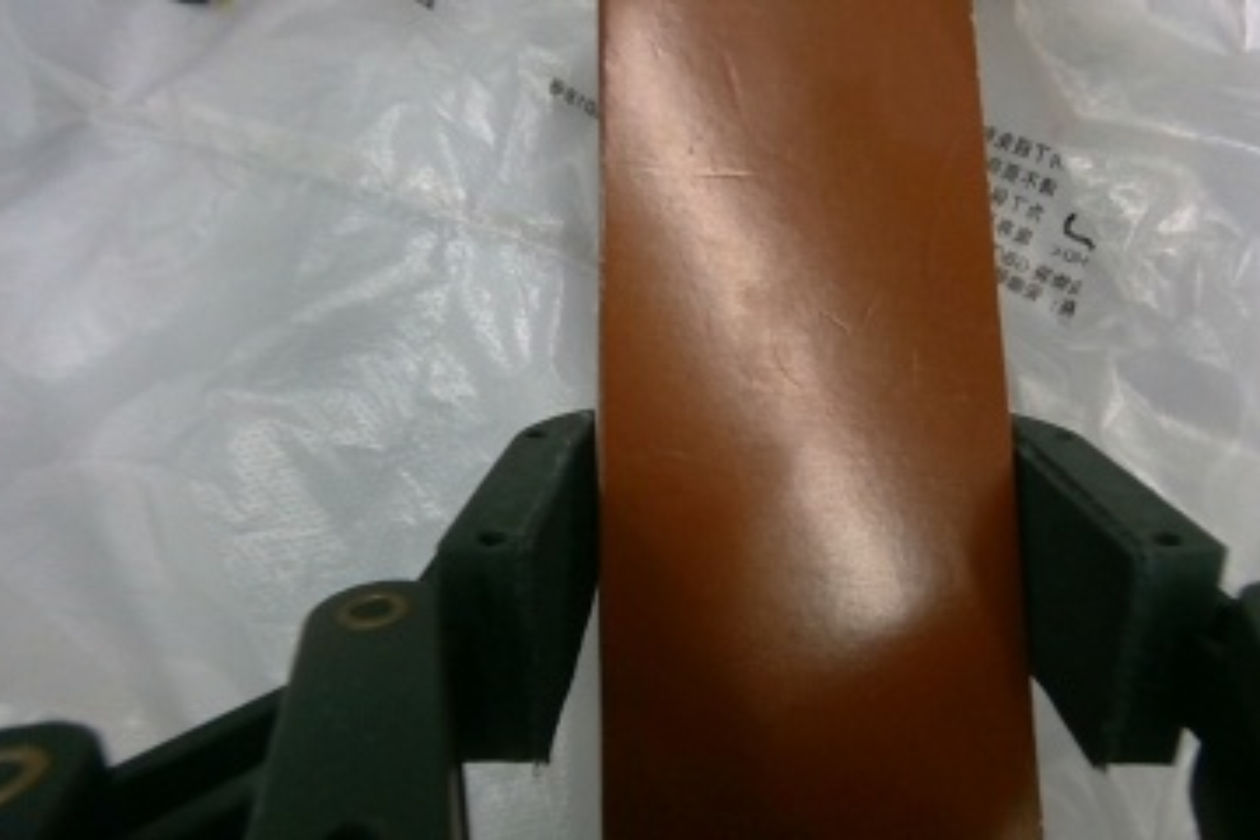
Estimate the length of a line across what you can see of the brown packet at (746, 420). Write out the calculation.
Physical size ≈ 4.9 cm
Edges: (599, 422), (1009, 418)
Size in the image = √((1009 − 599)² + (422 − 418)²) = 410 px
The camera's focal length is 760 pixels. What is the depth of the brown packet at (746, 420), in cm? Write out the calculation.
Depth = focal length × physical size / size in the image = 760 × 4.9 / 410 = 9.1 cm
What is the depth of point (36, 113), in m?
0.129
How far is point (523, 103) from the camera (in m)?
0.138
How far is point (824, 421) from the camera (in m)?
0.090
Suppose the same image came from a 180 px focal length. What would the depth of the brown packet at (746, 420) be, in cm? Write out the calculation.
Depth = focal length × physical size / size in the image = 180 × 4.9 / 410 = 2.2 cm
